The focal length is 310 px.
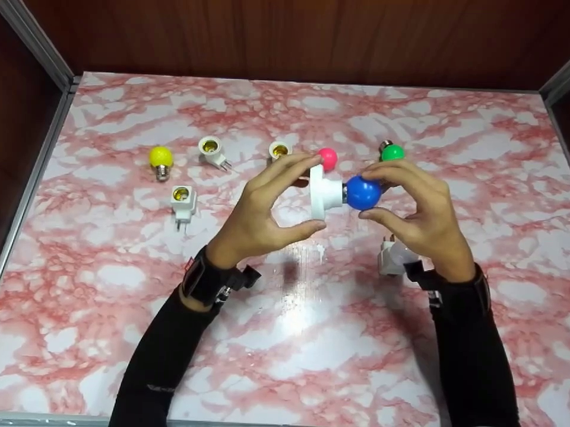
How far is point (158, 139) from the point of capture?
664 millimetres

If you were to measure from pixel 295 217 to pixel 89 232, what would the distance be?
39.0 centimetres

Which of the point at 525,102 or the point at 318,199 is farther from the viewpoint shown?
the point at 525,102

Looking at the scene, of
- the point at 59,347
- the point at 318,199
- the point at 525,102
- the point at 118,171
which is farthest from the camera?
the point at 525,102

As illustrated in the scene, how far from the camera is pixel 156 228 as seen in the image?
0.584 meters

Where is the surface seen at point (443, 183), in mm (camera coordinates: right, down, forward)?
(181, -35, 366)

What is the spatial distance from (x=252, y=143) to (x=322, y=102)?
197 millimetres

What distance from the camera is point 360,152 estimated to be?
0.682m

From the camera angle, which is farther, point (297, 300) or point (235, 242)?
point (297, 300)

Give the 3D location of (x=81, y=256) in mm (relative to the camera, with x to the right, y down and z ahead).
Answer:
(-370, 77, 552)

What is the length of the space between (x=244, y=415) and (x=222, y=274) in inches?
9.83

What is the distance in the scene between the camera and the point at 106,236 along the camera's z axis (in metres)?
0.571

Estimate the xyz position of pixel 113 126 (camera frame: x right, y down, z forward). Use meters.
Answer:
(-0.377, -0.191, 0.673)

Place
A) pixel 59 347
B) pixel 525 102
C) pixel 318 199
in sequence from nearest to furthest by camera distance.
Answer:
pixel 318 199 < pixel 59 347 < pixel 525 102

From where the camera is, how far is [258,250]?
0.371 m

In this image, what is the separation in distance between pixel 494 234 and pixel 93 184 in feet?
2.612

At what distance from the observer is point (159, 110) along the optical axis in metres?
0.698

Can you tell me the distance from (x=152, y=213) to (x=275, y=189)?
34.5 cm

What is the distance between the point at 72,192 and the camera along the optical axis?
60.5cm

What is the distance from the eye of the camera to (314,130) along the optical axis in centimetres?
69.6

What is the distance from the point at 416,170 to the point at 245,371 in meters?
0.393

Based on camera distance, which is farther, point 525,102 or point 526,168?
point 525,102

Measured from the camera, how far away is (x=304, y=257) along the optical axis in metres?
0.576
